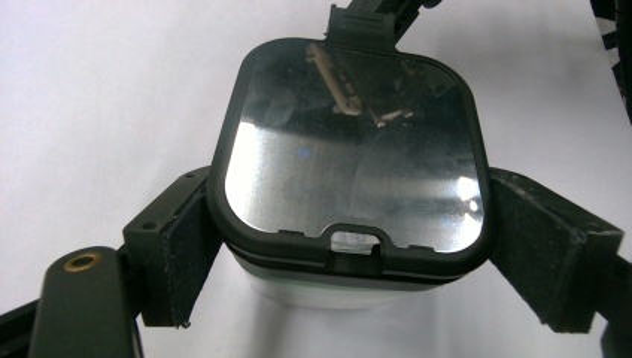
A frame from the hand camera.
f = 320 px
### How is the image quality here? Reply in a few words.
Slightly soft and grainy, with glare

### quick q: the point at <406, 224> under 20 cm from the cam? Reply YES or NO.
YES

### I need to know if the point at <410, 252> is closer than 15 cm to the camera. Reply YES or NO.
YES

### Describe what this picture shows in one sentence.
Two black gripper fingers are on either side of a container with a black-rimmed, reflective lid, on a plain white surface.

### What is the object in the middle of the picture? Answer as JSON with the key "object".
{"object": "container with a shiny, black-rimmed lid"}

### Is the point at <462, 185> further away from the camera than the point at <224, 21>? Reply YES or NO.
NO

